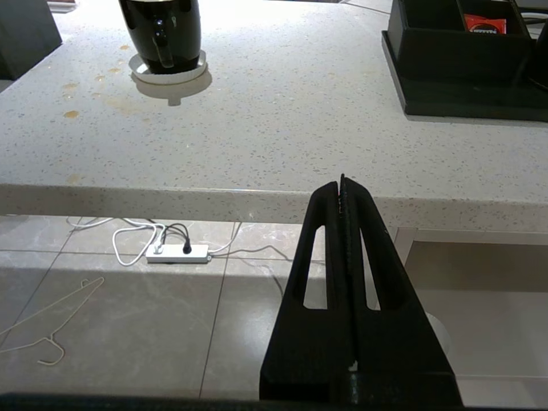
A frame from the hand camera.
Comparing how far the point at <39, 107> and the point at <166, 373> are from the camera, the farther is the point at <166, 373>.
Depth comparison of the point at <156, 252> and the point at <97, 124>: the farther is the point at <156, 252>.
From the lens, the power strip near <177, 252> is about 53.4in away.
The estimated depth of the point at <166, 349> from the camera is 44.2in.
